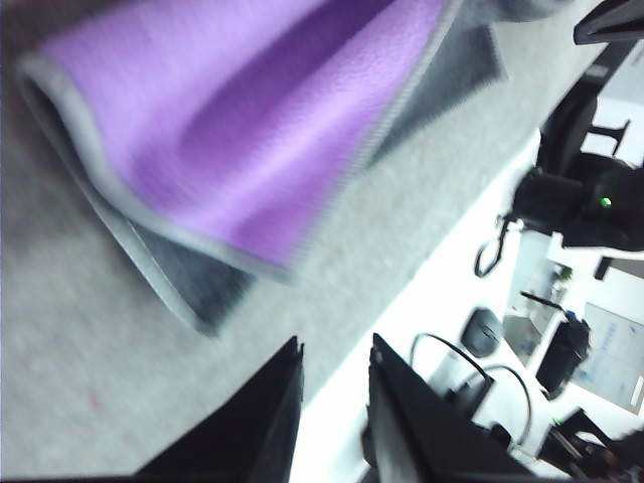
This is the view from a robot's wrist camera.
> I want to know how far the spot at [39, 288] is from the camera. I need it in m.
0.130 metres.
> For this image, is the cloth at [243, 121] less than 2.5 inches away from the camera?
Nope.
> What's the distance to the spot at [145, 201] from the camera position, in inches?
5.1 inches.
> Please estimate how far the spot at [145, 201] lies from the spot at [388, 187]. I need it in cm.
17.7 centimetres.
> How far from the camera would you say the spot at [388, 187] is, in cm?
28.2 centimetres.
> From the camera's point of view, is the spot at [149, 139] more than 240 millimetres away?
Nope.
